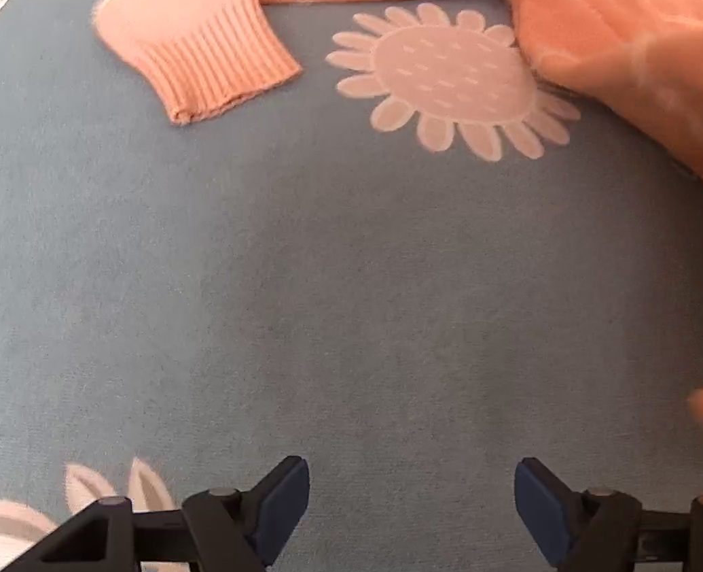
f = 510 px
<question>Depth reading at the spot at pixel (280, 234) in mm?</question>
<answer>219 millimeters</answer>
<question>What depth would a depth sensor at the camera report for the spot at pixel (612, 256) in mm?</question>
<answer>234 millimeters</answer>
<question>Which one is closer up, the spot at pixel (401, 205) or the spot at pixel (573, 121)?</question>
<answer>The spot at pixel (401, 205)</answer>
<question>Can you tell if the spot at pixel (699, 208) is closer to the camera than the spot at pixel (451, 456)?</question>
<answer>No</answer>
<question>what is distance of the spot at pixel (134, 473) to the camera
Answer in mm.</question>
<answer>170 millimeters</answer>
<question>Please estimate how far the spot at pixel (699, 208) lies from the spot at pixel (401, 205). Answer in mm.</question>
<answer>192 millimeters</answer>
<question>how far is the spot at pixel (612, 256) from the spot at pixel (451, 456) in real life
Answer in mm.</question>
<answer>134 millimeters</answer>
